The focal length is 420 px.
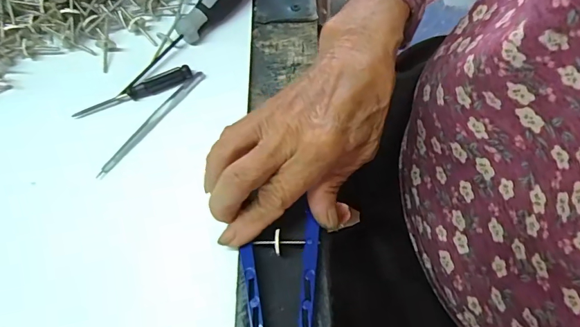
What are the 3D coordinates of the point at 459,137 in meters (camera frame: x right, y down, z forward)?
(0.102, -0.016, 0.249)

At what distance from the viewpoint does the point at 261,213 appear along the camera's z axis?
231mm

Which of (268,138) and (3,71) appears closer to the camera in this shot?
(268,138)

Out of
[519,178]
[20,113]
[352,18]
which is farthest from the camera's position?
[20,113]

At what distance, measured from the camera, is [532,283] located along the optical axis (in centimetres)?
21.7

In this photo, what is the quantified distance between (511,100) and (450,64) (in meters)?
0.056

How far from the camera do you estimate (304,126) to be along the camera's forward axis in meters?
0.218

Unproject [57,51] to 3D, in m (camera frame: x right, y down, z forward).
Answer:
(-0.195, -0.094, 0.348)

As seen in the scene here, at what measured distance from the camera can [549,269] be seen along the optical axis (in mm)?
204

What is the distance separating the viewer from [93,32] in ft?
1.152

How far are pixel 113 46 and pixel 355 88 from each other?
8.94 inches

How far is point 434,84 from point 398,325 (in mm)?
189

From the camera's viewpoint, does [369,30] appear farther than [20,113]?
No

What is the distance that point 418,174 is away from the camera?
11.60 inches

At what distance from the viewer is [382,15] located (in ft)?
0.803

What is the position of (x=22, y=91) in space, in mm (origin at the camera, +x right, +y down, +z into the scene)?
(-215, -58, 334)

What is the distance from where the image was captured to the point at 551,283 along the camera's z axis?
205 mm

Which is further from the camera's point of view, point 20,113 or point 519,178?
point 20,113

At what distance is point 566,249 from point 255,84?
0.226 metres

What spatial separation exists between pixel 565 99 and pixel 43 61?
0.369 m

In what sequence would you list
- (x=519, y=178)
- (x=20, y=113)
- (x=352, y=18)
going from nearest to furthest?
(x=519, y=178)
(x=352, y=18)
(x=20, y=113)

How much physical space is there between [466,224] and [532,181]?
5.4 centimetres

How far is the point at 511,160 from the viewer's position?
22.8 cm
